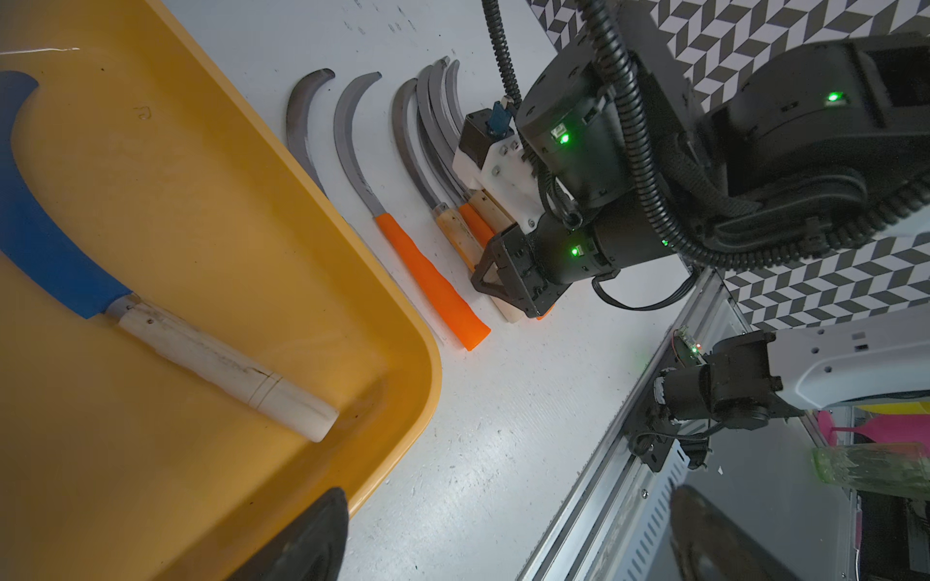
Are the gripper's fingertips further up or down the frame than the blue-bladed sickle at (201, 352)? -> Down.
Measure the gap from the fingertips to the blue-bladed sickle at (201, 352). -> Around 190 millimeters.
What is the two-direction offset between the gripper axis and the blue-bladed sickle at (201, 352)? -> 164 millimeters to the left; 20 millimeters down.
